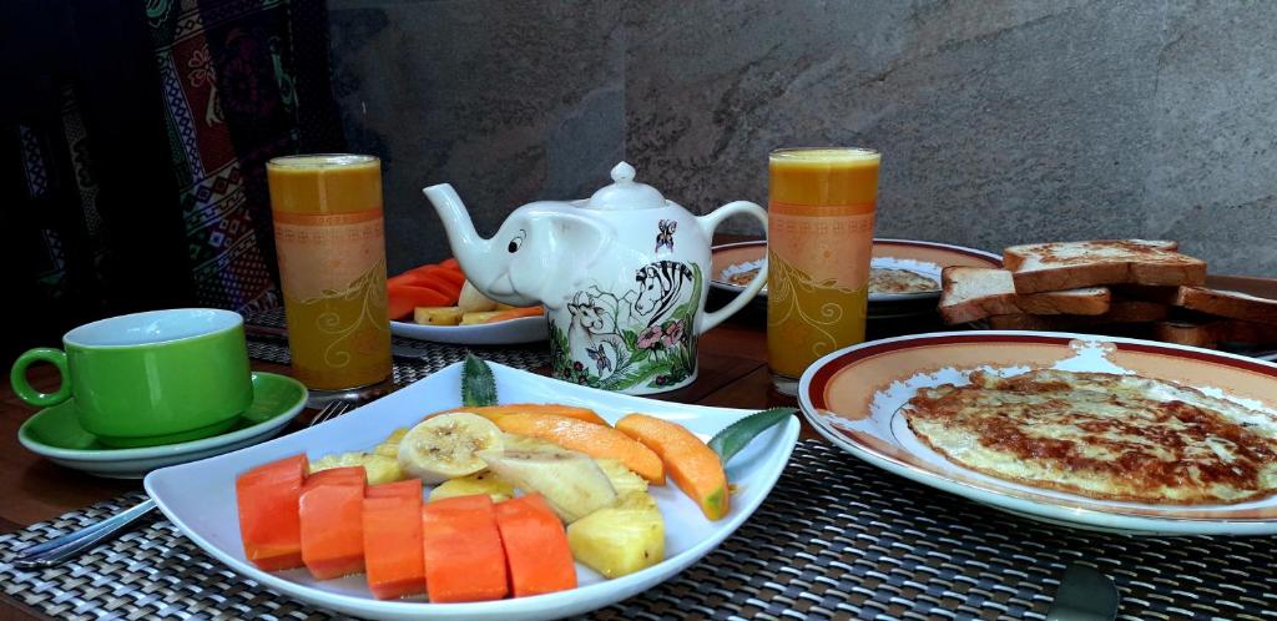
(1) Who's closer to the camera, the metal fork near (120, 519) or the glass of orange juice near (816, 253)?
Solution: metal fork
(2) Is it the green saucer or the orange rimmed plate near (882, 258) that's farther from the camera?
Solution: orange rimmed plate
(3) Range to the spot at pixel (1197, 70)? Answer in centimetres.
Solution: 118.2
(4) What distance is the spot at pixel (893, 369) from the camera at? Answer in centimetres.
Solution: 68.5
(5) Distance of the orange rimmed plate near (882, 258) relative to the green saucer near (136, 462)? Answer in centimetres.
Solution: 61.7
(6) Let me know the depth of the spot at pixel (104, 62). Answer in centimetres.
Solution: 126.3
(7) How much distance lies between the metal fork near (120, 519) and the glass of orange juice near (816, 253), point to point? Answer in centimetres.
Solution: 39.5
